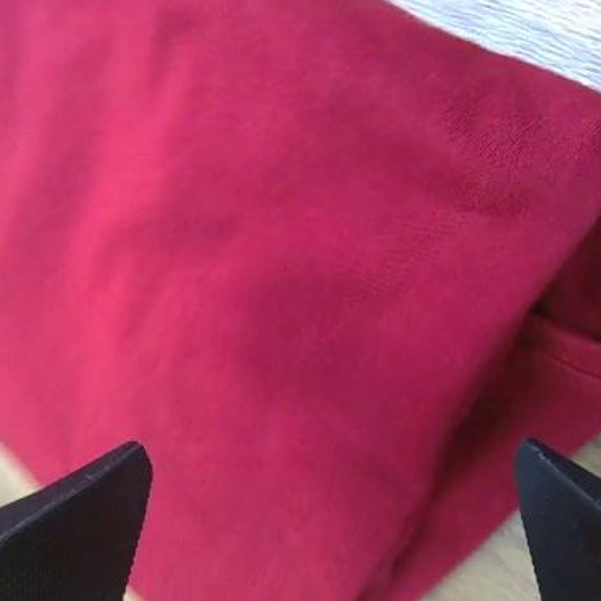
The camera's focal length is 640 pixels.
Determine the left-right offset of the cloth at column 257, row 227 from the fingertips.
2.0 centimeters left
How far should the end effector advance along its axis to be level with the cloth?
6.4 centimeters
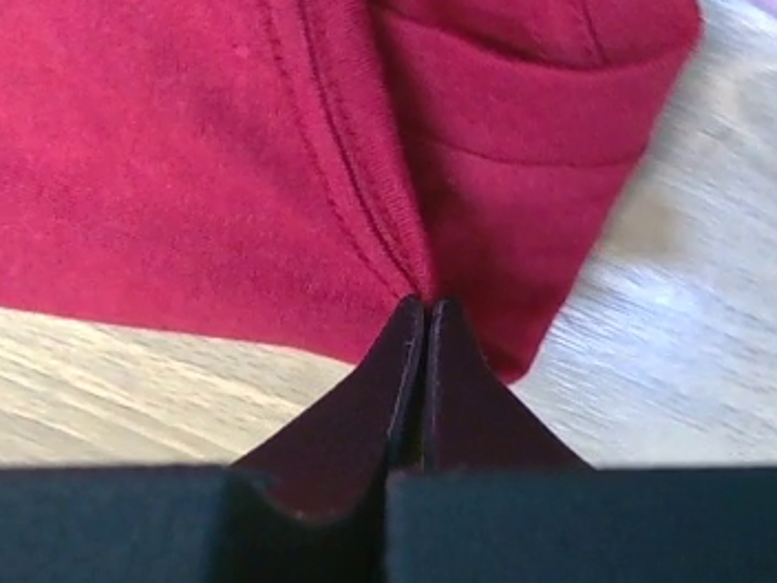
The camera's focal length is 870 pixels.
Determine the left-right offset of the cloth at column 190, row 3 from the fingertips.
4.0 centimeters left
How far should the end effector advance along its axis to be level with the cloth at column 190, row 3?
4.0 centimeters
